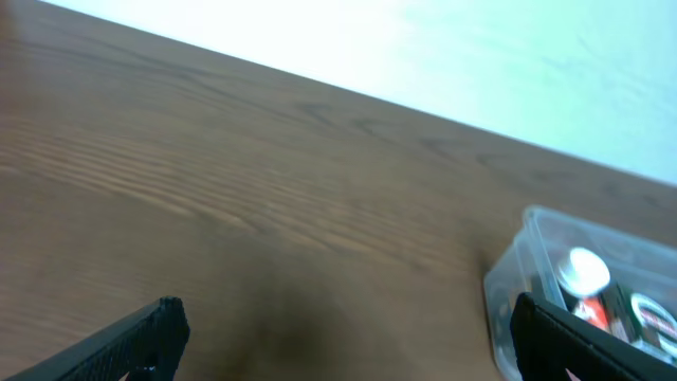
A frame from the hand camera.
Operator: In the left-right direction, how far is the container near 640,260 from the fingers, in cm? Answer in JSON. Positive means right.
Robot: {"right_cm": 28.8}
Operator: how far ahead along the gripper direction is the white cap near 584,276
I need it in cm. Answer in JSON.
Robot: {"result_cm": 12.5}
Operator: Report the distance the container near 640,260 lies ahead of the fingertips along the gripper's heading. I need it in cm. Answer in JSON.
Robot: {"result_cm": 19.4}
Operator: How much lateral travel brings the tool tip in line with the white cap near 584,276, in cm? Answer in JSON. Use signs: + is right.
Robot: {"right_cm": 17.7}
